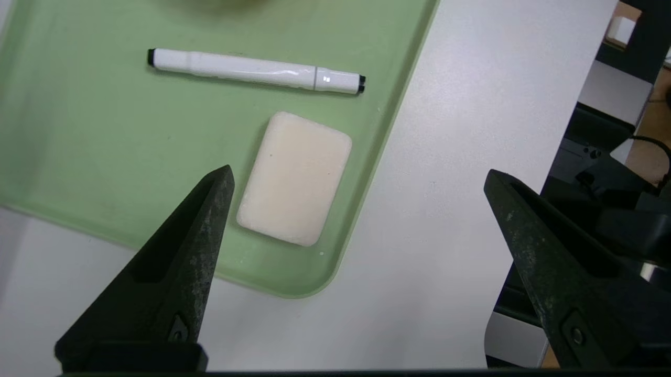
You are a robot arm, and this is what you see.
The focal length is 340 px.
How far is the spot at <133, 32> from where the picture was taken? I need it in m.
0.242 m
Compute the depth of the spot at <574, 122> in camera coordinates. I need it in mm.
394 mm
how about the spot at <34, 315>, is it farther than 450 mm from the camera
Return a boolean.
false
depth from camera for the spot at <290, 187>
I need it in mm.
232 mm
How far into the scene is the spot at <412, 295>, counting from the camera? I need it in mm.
276 mm
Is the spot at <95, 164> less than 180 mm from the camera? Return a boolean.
false
